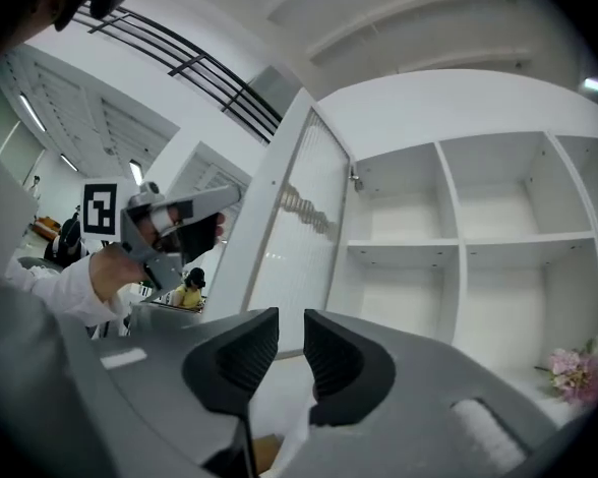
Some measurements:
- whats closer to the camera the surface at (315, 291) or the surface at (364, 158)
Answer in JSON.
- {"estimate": "surface at (315, 291)"}
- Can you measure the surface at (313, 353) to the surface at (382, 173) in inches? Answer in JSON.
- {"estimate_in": 23.7}
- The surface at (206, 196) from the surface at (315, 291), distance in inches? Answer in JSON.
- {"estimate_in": 10.2}
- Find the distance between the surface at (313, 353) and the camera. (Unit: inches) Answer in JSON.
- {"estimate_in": 3.8}
